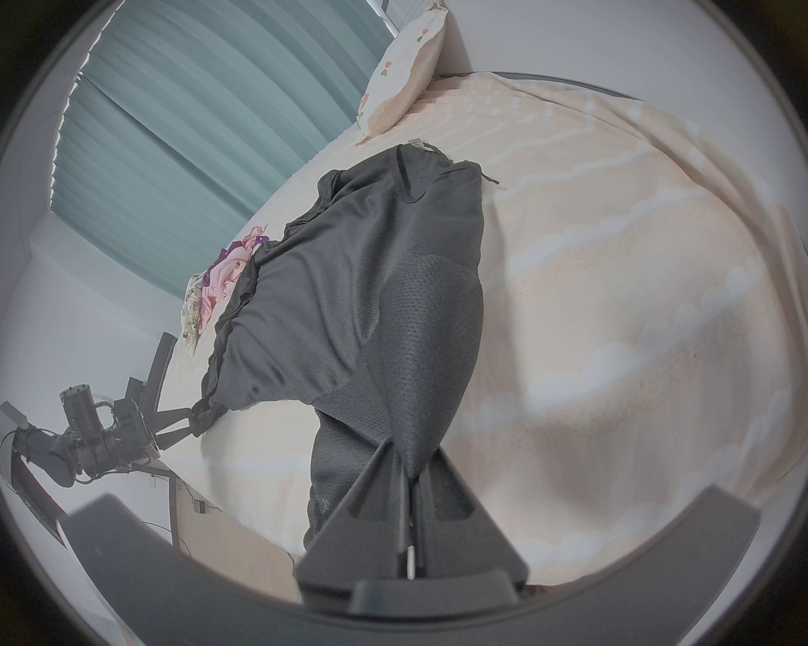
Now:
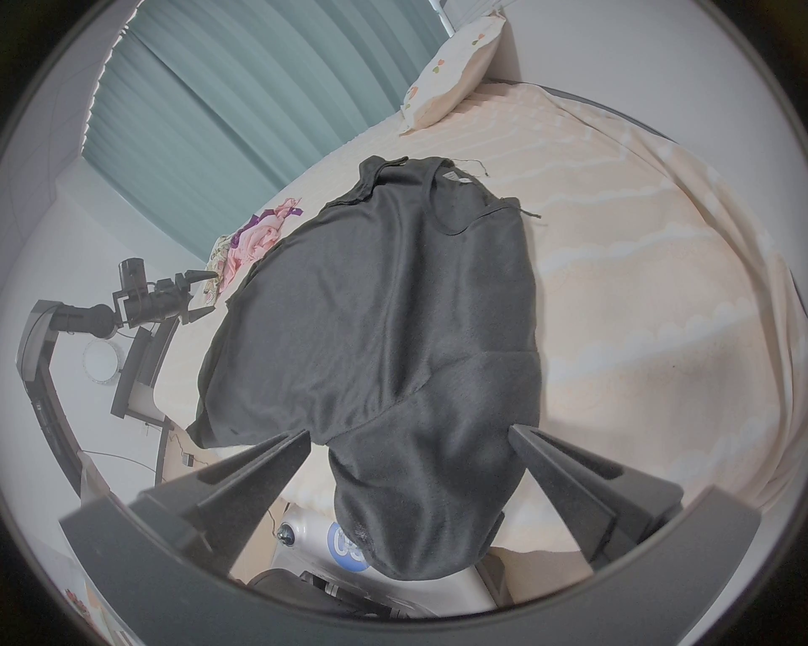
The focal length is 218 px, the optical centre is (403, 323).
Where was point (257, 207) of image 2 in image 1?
[228, 241]
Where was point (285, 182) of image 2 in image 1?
[252, 211]
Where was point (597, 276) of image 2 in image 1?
[591, 262]
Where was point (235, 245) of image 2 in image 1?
[207, 283]
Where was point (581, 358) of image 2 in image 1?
[589, 367]
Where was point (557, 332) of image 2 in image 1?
[556, 339]
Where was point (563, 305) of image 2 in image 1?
[558, 304]
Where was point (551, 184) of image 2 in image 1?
[518, 166]
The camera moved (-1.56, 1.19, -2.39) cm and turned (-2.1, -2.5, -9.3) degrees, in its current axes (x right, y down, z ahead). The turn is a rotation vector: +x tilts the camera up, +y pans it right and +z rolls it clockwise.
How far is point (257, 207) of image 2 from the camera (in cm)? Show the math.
Same point in image 1: (228, 241)
Lens distortion: too large to triangulate
Estimated depth ≈ 161.6 cm
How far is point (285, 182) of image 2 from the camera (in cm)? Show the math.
Same point in image 1: (252, 211)
Lens distortion: too large to triangulate
Estimated depth ≈ 146.1 cm
